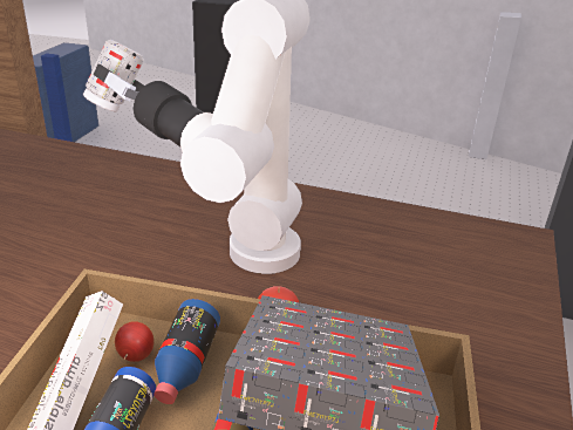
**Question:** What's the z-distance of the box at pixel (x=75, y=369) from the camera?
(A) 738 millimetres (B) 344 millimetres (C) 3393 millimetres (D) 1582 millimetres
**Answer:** A

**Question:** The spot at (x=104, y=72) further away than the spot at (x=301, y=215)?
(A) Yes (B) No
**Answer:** B

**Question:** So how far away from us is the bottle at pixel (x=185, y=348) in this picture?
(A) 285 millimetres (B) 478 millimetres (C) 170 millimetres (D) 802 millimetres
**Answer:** D

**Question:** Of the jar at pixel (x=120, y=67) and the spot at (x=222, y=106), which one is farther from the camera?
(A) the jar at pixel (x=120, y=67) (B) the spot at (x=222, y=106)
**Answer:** A

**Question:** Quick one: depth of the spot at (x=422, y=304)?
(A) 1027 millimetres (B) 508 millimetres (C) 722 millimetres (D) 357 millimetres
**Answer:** A

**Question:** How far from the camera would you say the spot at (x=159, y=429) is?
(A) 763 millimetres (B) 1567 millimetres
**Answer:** A

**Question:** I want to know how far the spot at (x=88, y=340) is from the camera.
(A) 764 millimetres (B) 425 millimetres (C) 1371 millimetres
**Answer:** A

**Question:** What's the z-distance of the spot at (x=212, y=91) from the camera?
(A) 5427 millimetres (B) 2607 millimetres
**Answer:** B

